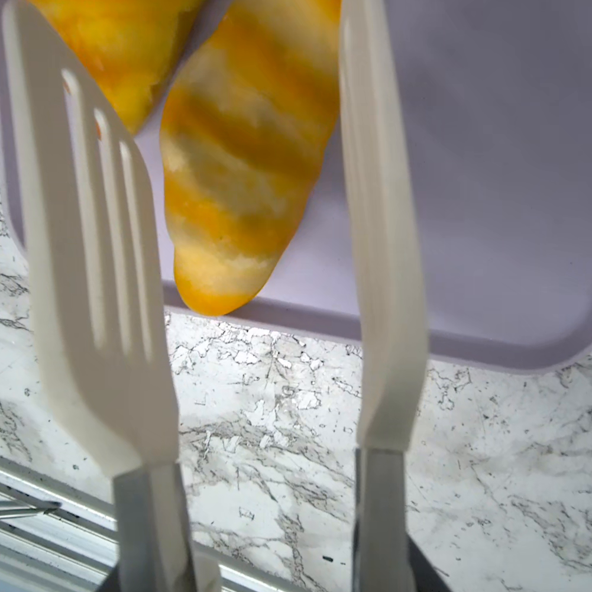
<question>How far past the fingertips, in the pointing direction, is the lavender tray located at <556, 158>? Use m. Roughly is fine.</question>
<answer>0.11 m</answer>
<question>How far past the fingertips, in the pointing direction, is the croissant located at <132, 28>? Use m. Roughly is fine.</question>
<answer>0.09 m</answer>
<question>How far past the fingertips, in the pointing direction, is the striped roll located at <241, 158>? Use m. Roughly is fine.</question>
<answer>0.08 m</answer>
<question>Say whether the lavender tray located at <556, 158> is left of the gripper. Write 1 for yes and 0 for no.</question>
<answer>0</answer>
<question>Alignment to the croissant located at <132, 28>, two components please: lateral and vertical. Use m. Roughly is fine.</question>
<answer>left: 0.04 m; up: 0.11 m</answer>
<question>What's the planar correction from the current tool axis to the striped roll located at <241, 158>? Use m. Roughly is fine.</question>
<answer>left: 0.01 m; up: 0.07 m</answer>
